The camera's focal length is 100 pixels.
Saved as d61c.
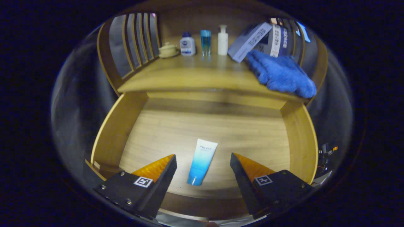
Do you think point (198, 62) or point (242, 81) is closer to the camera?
point (242, 81)
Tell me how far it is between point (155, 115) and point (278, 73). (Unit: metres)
0.364
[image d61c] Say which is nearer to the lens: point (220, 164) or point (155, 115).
point (220, 164)
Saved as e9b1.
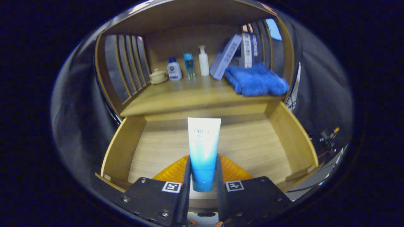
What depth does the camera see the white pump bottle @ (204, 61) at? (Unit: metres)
0.415
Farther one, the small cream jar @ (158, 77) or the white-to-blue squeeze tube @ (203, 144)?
small cream jar
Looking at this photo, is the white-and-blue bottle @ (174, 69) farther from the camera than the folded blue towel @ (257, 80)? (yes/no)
Yes
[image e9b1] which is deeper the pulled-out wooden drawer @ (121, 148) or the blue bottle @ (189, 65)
blue bottle
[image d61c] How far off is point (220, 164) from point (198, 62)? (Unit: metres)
0.354
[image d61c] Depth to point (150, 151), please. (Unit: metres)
0.234
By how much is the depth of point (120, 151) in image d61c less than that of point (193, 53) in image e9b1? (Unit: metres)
0.216
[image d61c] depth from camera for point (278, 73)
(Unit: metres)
0.158
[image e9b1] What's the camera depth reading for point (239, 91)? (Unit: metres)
0.250
